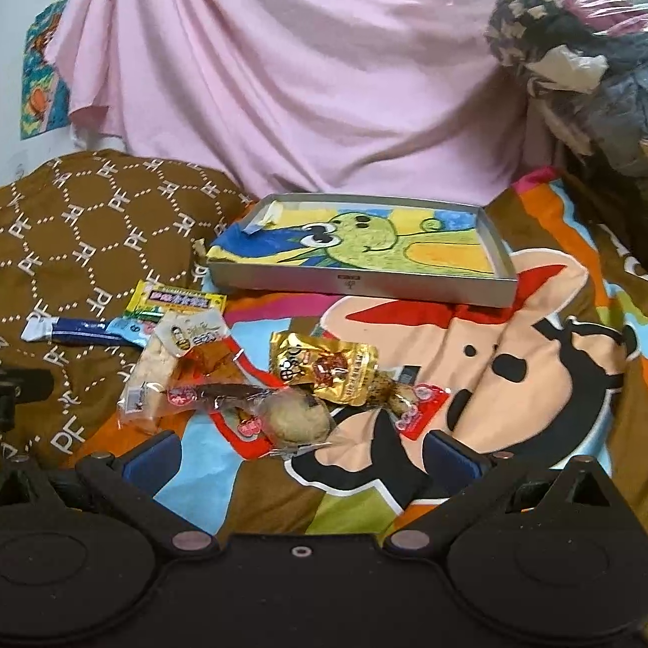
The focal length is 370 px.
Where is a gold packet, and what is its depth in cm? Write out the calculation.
Location: (340, 370)
Edge pixels: (270, 361), (373, 377)
Span in pixels = √((373 - 270)² + (377 - 361)²) = 104 px
Physical span ≈ 9.7 cm
Depth = focal length × physical span / span in pixels = 370 × 9.7 / 104 = 34.5 cm
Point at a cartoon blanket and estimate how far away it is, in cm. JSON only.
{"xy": [586, 368], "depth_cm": 24.4}
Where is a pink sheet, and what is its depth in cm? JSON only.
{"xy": [387, 97], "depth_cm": 52.9}
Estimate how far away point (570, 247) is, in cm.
36.8
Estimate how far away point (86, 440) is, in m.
0.26
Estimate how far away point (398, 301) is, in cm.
39.0
